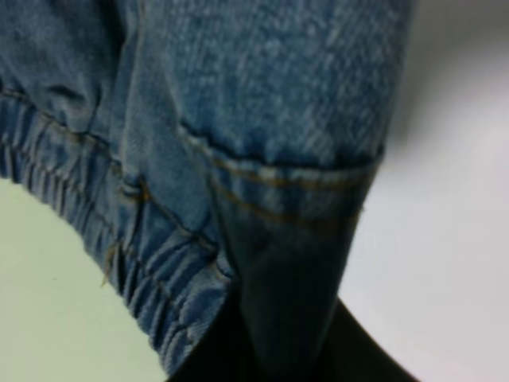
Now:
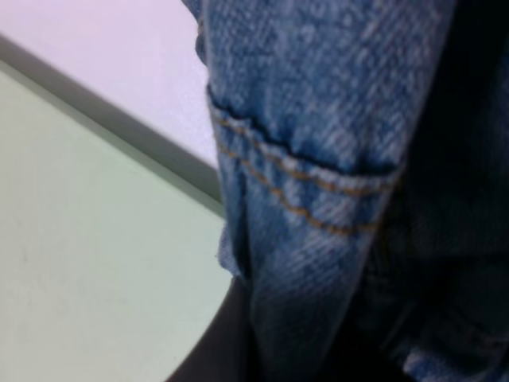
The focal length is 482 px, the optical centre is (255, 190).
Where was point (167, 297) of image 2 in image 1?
out of view
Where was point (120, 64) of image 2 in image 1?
out of view
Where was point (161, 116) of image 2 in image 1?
out of view
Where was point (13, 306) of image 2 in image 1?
out of view
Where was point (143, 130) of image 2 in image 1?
out of view
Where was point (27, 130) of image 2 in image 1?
out of view
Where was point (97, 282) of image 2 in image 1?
out of view
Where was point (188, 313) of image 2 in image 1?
out of view
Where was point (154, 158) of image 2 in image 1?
out of view
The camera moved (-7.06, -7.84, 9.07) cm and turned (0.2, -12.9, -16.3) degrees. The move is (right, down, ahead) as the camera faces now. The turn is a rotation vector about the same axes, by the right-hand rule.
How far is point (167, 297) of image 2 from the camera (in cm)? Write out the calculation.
Match in image 1: out of view, so can't triangulate
Estimated depth ~ 21.6 cm
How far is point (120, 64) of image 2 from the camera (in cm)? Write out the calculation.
Match in image 1: out of view, so can't triangulate
Estimated depth ~ 19.1 cm
